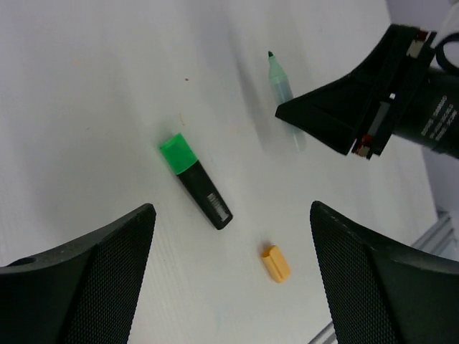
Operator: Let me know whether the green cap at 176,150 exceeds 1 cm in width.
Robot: Yes.
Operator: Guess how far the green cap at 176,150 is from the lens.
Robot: 26.5 cm.
